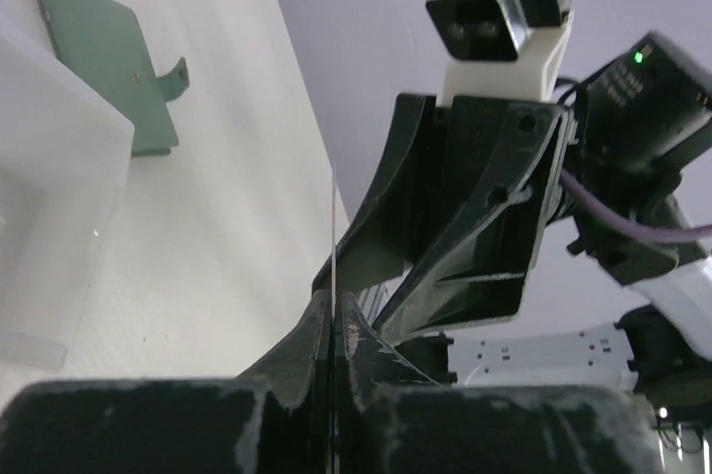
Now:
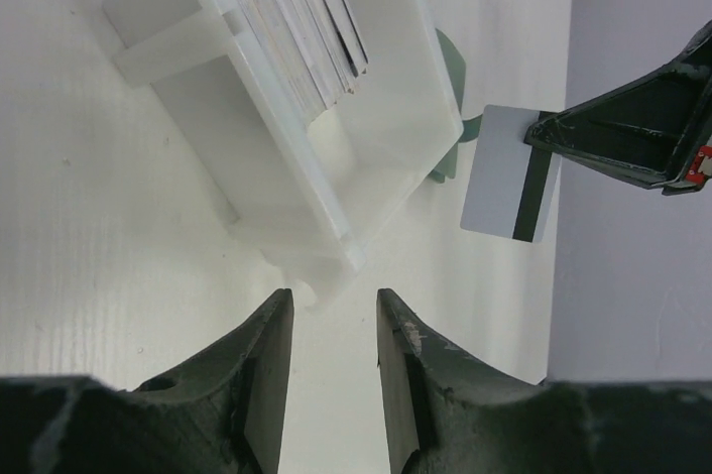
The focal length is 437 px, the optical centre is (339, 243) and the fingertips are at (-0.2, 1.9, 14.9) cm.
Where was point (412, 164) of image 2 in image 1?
[98, 174]
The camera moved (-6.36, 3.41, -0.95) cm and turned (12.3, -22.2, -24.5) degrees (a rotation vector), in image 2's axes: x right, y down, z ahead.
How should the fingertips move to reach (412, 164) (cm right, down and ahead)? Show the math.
Match in image 1: (98, 174)
Lens distortion: small
With the camera's turn undone = (98, 174) rotated by (-12.3, 22.2, 24.5) degrees = (311, 221)
Parallax in x = 311 − 412 = -101 px
Pixels from centre = 311 − 339 = -28 px
Depth = (focal length × move right − pixels from centre × move ahead) / parallax = (437 × (-6.36) − (-28) × (-0.95)) / (-101) = (-2779.32 − 26.6) / (-101) = -2805.92 / (-101) = 27.8 cm
Right of the camera = (x − centre x) × depth / focal length = (412 − 339) × 27.8 / 437 = 4.6 cm
Down from the camera = (y − centre y) × depth / focal length = (164 − 243) × 27.8 / 437 = -5.0 cm
From the fingertips = (right, down, depth) − fingertips = (4.6, -5.0, 27.8) − (-0.2, 1.9, 14.9) = (4.8, -6.9, 12.9) cm
Between the fingers? no
